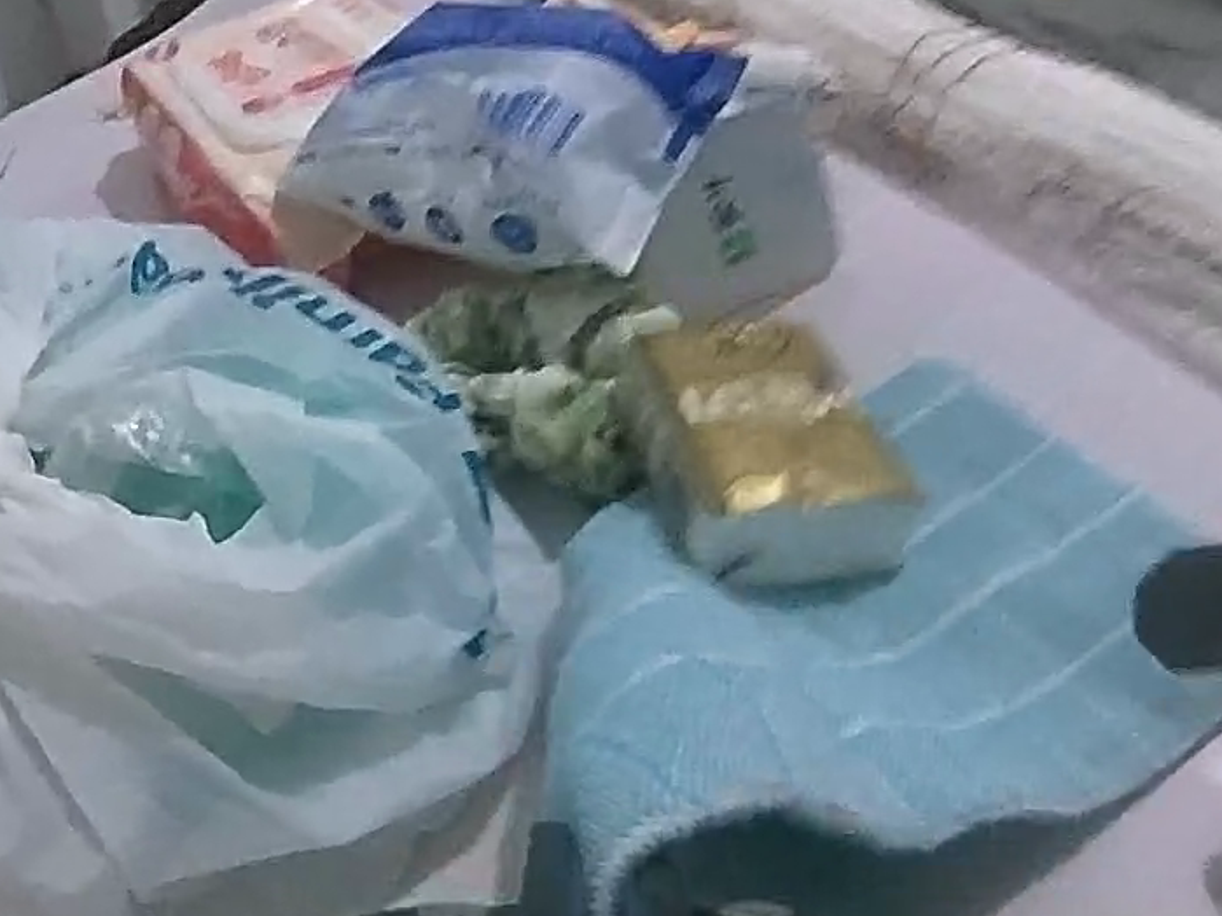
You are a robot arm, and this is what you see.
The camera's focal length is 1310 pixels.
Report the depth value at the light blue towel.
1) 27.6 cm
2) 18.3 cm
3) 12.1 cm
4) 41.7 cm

1

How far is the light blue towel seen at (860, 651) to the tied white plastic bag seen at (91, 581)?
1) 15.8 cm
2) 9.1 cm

1

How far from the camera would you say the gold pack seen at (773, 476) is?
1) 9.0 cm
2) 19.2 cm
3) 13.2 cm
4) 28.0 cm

4

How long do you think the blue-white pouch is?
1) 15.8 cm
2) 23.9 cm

1

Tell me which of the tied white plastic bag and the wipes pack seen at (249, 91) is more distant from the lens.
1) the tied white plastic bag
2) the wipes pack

2

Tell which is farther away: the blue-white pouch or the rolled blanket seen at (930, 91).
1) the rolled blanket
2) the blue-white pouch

1

